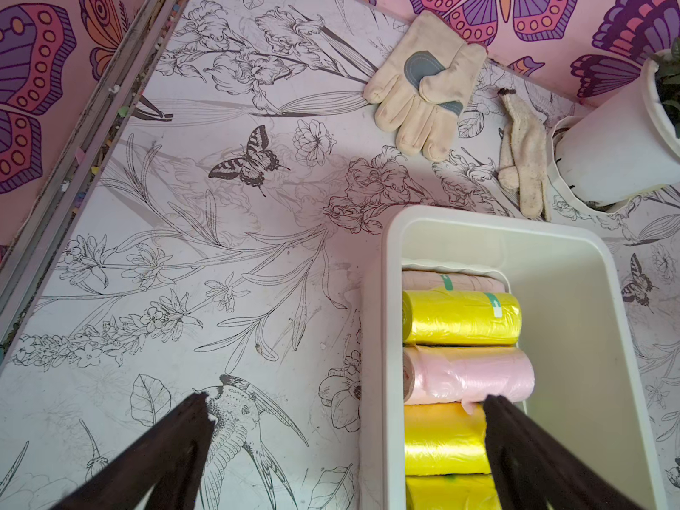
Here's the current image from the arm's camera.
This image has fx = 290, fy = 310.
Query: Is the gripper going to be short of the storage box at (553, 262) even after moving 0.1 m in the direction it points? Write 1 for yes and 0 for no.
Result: 1
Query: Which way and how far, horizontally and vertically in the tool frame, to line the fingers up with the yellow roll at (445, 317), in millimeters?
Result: Right: 89 mm and down: 83 mm.
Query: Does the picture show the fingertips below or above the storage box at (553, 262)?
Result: Below.
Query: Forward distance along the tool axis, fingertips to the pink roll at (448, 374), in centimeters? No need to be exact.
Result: 11 cm.
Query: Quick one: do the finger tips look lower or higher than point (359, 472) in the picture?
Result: Higher.
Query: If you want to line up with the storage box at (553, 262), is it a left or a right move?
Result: Right.
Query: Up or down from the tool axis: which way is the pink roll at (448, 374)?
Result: Down.
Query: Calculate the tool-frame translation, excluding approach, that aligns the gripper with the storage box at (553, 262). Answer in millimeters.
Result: Right: 202 mm and down: 50 mm.
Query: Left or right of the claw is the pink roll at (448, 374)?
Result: Right.
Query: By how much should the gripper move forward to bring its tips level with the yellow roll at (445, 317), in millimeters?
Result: 146 mm.
